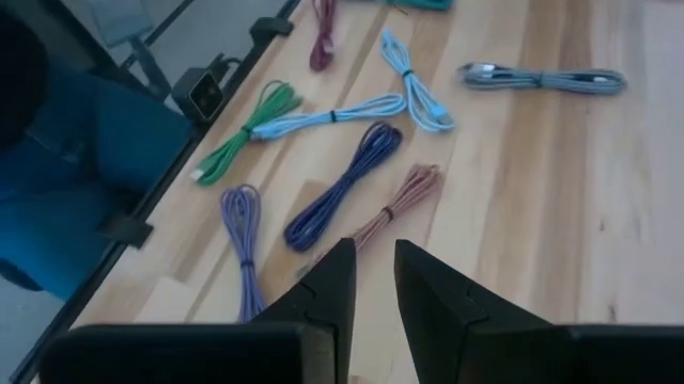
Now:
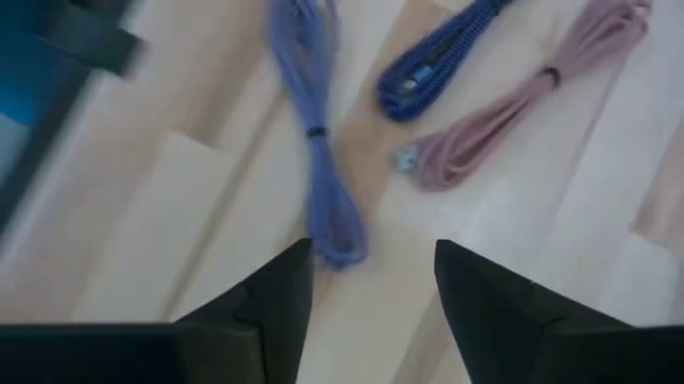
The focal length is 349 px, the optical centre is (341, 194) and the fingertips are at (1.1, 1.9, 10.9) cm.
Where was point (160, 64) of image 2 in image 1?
[161, 238]
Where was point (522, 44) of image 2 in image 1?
[373, 196]
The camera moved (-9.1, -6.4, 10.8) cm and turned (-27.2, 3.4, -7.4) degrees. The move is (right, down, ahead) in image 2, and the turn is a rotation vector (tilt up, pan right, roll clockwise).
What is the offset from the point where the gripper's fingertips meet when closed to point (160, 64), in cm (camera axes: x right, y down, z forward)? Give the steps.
Same point in image 1: (161, 238)
Lens distortion: small, but there's too little parallax to triangulate reliably
Estimated depth ≈ 21.8 cm
Right of the camera = (x − centre x) × depth / focal length = (160 − 341) × 21.8 / 349 = -11.3 cm
Down from the camera = (y − centre y) × depth / focal length = (64 − 194) × 21.8 / 349 = -8.1 cm
Offset = (right, down, depth) − fingertips = (-11.3, -8.1, 21.8) − (1.1, 1.9, 10.9) = (-12.4, -10.0, 10.9) cm
Is that point where the fingertips would close? no
